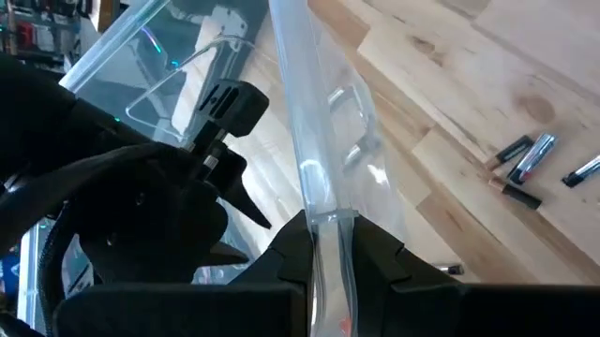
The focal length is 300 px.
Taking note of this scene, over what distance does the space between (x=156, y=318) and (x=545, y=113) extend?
334 millimetres

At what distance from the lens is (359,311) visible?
83 mm

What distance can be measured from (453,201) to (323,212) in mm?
282

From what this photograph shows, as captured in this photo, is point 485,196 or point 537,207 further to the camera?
point 485,196

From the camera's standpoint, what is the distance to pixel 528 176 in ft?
0.909

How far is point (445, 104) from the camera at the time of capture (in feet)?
1.063

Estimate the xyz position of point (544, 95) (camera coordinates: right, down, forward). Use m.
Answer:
(0.214, -0.068, 0.265)

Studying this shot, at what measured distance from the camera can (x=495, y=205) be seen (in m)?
0.298

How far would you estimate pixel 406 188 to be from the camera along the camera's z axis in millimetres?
363

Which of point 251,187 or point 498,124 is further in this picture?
point 251,187

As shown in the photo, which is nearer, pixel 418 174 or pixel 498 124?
pixel 498 124

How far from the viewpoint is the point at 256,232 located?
1.901ft

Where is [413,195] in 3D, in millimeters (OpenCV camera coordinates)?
(132, 28, 357)

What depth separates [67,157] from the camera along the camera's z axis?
137 millimetres

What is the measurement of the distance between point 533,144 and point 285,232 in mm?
285

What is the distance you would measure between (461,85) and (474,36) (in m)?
0.048

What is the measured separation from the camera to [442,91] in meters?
0.325
